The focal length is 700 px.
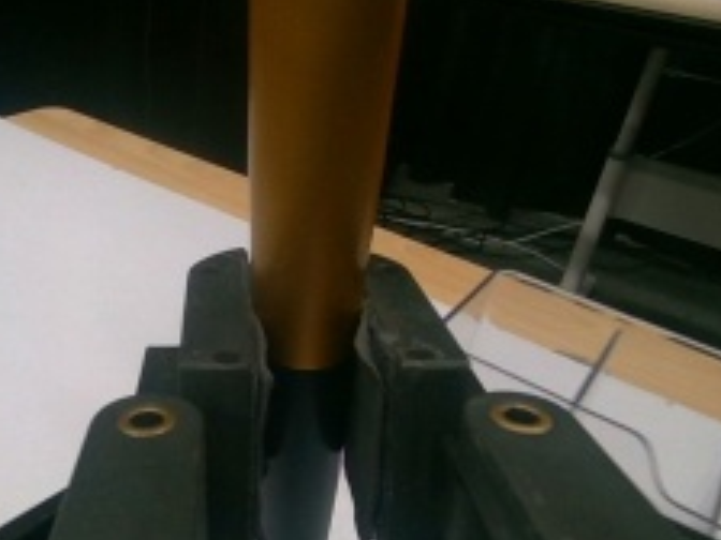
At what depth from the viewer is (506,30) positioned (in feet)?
6.45

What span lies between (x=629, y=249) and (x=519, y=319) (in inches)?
67.02

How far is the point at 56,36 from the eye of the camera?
132.9 centimetres

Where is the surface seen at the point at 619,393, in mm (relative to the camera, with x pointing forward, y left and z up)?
(388, -130, -63)

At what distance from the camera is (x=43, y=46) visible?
1305mm

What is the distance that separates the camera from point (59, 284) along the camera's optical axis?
0.38m

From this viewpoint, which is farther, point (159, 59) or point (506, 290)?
point (159, 59)

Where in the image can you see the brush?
[326, 152]

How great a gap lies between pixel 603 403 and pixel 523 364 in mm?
42

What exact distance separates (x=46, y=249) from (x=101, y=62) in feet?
3.85

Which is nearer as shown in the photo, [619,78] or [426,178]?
[619,78]

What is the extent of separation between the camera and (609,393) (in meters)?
0.39

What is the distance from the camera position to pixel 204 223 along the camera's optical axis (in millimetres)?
467

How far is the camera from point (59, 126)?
622mm

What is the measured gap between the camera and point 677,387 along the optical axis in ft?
1.35

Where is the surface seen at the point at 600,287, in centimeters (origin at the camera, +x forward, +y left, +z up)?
(188.3, -58.5, -4.4)

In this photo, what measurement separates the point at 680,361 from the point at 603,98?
1.61 metres

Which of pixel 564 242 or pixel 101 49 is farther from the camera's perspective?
pixel 564 242
